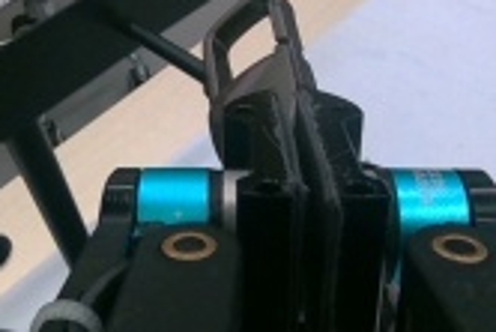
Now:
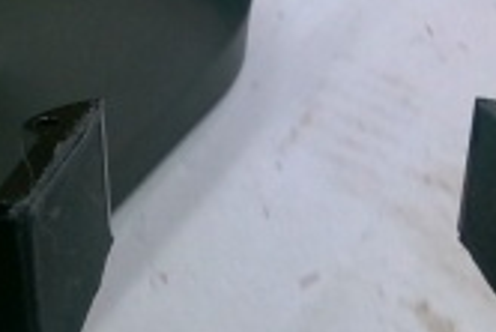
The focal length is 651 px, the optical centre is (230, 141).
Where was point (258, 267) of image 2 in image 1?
out of view
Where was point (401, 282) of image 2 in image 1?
out of view
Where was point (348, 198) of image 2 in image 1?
out of view
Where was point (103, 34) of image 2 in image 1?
out of view
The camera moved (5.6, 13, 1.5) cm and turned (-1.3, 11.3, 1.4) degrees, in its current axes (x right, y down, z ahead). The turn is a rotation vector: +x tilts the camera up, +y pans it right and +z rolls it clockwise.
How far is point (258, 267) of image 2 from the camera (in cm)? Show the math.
Match in image 1: out of view, so can't triangulate
Depth by eye ≈ 22.8 cm
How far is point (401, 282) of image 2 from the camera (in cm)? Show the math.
Match in image 1: out of view, so can't triangulate
Depth by eye ≈ 22.9 cm
